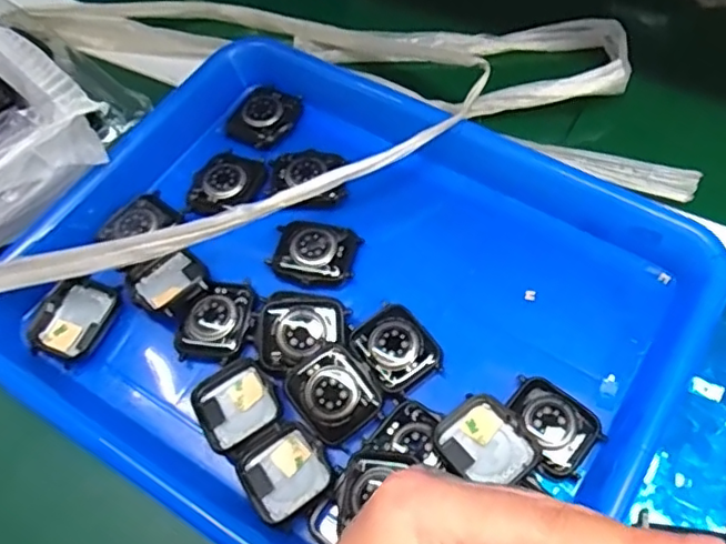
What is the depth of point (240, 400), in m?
0.308
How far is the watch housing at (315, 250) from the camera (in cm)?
35.3
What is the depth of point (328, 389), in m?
0.303
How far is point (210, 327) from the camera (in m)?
0.329
